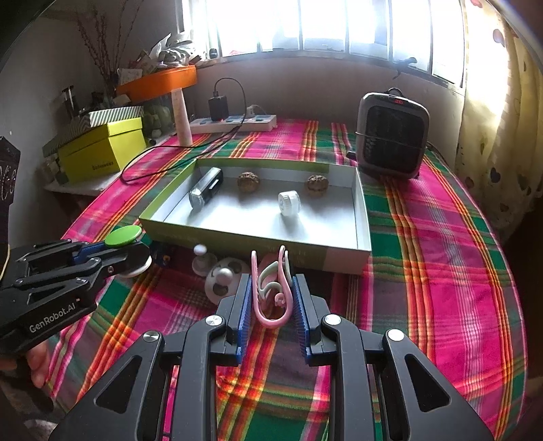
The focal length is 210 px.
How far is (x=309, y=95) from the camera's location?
0.56 m

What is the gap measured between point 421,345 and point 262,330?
0.14 m

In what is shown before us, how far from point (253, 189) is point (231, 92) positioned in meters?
0.52

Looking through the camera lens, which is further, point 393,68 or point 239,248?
point 393,68

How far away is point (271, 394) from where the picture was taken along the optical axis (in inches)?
4.31

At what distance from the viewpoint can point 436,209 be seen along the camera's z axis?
0.24m

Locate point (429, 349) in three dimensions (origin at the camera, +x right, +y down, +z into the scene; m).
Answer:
(0.136, 0.109, 0.114)

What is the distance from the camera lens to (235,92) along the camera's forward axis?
0.60 meters

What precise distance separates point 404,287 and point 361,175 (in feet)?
0.65

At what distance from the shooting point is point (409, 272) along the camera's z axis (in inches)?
6.90

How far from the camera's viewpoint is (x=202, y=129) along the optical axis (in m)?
0.52

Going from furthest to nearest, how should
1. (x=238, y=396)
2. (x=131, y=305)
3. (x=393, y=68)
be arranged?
(x=393, y=68) > (x=131, y=305) > (x=238, y=396)

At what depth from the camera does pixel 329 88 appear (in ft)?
1.72

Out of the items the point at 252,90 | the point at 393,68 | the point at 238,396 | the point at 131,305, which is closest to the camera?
the point at 238,396

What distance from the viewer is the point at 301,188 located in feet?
0.93

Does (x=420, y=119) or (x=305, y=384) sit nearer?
(x=305, y=384)

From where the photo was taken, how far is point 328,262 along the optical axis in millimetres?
175

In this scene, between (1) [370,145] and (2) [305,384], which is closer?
(2) [305,384]

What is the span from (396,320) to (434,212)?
0.19m

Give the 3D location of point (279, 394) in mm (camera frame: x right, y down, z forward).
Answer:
(6, 122, 109)

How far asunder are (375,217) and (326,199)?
0.07 meters

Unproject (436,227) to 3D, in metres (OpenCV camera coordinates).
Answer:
(0.222, 0.007, 0.217)

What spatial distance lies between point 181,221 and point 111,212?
166mm
